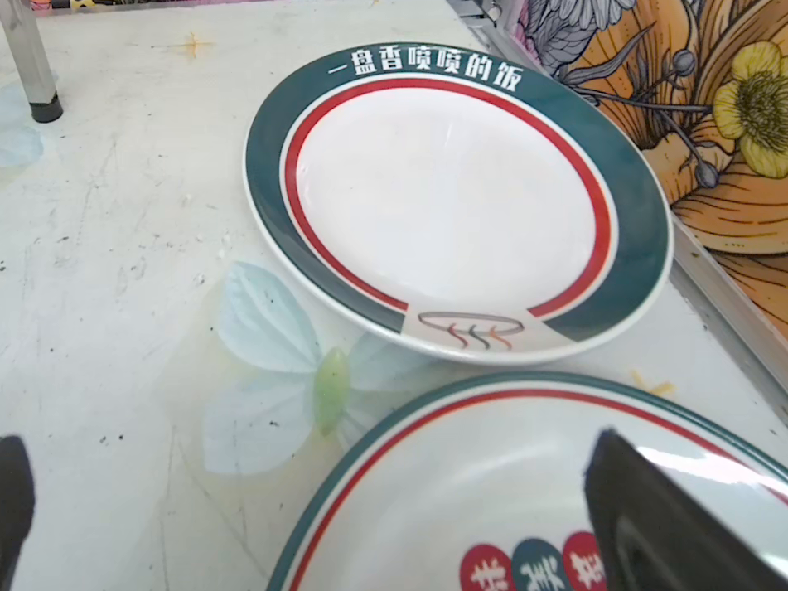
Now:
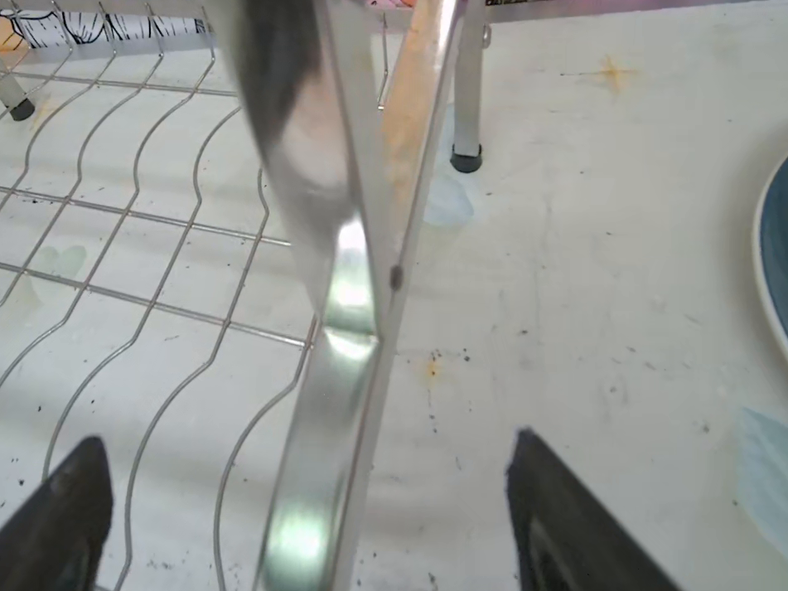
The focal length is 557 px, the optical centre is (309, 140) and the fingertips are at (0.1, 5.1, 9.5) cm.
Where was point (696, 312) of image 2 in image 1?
[215, 201]
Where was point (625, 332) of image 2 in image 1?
[154, 225]
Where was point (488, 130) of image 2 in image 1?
[73, 88]
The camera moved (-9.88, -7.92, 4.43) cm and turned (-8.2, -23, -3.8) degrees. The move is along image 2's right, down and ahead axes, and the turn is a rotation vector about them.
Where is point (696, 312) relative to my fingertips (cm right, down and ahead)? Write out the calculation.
Same point in image 1: (215, 201)
Lens distortion: small
With the camera's turn undone = (215, 201) rotated by (8.2, 23, 3.8) degrees = (441, 121)
Shift in x = 441 - 696 = -255 px
Pixels from centre = 441 - 309 = 132 px
Depth = (focal length · move right - pixels from centre · move ahead) / shift = (557 · (-9.88) - 132 · 4.43) / (-255) = (-5503.16 - 584.76) / (-255) = -6087.92 / (-255) = 23.9 cm
Right of the camera ≈ 16.7 cm
Down from the camera ≈ 6.8 cm
From the fingertips = (right, down, depth) - fingertips = (16.7, 6.8, 23.9) - (0.1, 5.1, 9.5) = (16.6, 1.7, 14.4) cm
Between the fingers? no
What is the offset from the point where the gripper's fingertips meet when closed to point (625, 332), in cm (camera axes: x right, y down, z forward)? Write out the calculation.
Same point in image 1: (154, 225)
Lens distortion: small
With the camera's turn undone = (154, 225) rotated by (8.2, 23, 3.8) degrees = (380, 140)
Shift in x = 380 - 625 = -245 px
Pixels from centre = 380 - 309 = 71 px
Depth = (focal length · move right - pixels from centre · move ahead) / shift = (557 · (-9.88) - 71 · 4.43) / (-245) = (-5503.16 - 314.53) / (-245) = -5817.69 / (-245) = 23.7 cm
Right of the camera ≈ 13.4 cm
Down from the camera ≈ 7.6 cm
From the fingertips = (right, down, depth) - fingertips = (13.4, 7.6, 23.7) - (0.1, 5.1, 9.5) = (13.3, 2.5, 14.2) cm
Between the fingers? no
